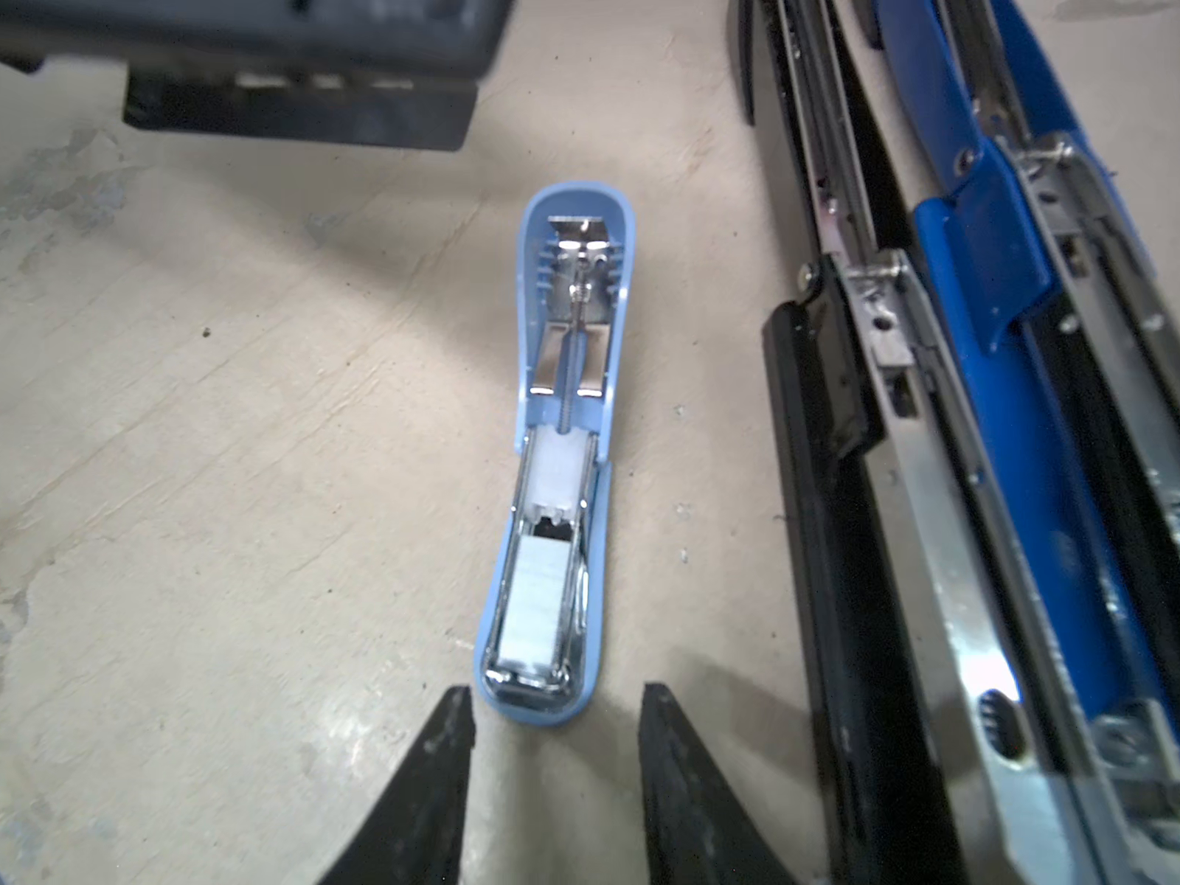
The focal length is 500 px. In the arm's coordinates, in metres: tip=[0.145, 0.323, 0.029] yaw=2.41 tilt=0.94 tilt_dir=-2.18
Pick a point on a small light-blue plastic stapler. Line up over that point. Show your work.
Small light-blue plastic stapler: at (558, 459)
Spot straight below the gripper: (560, 718)
Error right in the image ~ 0.001 m
Error up in the image ~ 0.051 m
Image right, in the arm's axes = (cos(yaw), sin(yaw)) = (cos(2.41), sin(2.41)) = (-0.744, 0.668)
Image up, in the arm's axes = (-sin(yaw), cos(yaw)) = (-0.668, -0.744)
Move = error right * image right + error up * image up = 0.001 * (-0.744, 0.668) + 0.051 * (-0.668, -0.744) = (-0.035, -0.037) m
New position = tip + move = (0.145, 0.323) + (-0.035, -0.037) = (0.110, 0.286) m
Length of the move = sqrt((-0.035)**2 + (-0.037)**2) = 0.051 m
Lined up already (within 0.02 m)? 0.051 >= 0.02, so no
